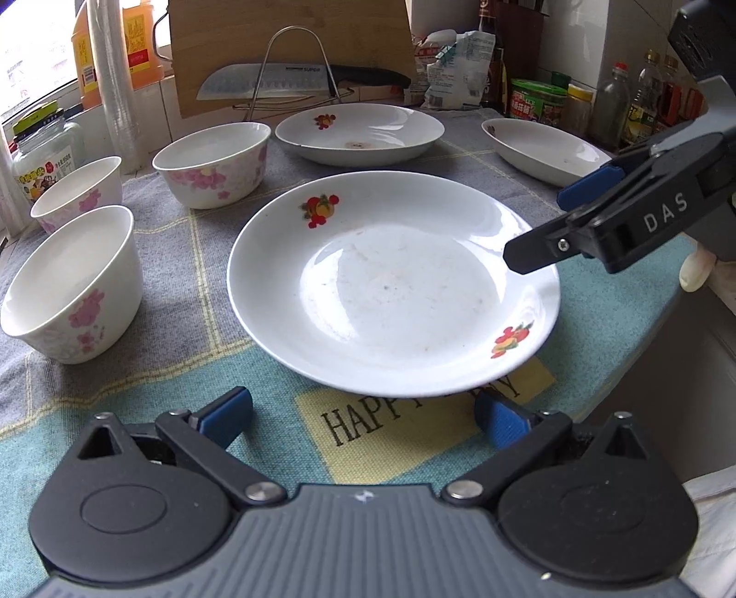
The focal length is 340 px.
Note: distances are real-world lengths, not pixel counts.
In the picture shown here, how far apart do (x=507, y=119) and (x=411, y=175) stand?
258mm

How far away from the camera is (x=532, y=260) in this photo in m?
0.149

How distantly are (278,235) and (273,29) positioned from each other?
354mm

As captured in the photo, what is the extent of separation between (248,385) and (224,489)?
10.1 cm

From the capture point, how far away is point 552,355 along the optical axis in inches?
6.63

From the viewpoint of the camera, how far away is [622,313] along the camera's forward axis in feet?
0.623

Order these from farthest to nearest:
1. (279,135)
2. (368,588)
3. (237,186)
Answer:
1. (279,135)
2. (237,186)
3. (368,588)

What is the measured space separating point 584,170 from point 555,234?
0.323 meters

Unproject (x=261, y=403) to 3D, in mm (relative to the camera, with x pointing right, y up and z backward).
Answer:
(-48, -44, -152)

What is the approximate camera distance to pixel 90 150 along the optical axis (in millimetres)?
349

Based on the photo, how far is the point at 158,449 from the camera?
0.081 m

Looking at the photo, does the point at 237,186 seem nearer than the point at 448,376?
No

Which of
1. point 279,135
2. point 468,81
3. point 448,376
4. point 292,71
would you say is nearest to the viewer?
point 448,376

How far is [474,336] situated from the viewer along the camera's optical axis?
0.563ft

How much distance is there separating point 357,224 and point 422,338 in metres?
0.105

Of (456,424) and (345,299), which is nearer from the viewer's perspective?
(456,424)

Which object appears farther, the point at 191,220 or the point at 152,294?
the point at 191,220

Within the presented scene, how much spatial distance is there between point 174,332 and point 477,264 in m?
0.191

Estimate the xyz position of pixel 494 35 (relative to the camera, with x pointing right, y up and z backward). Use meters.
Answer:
(0.220, 0.463, -0.410)

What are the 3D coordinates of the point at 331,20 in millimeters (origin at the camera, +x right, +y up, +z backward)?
(-46, 407, -353)

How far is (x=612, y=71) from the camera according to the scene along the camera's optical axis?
39.0cm

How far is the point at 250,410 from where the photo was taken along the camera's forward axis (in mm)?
135

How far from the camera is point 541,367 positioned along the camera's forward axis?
0.163m
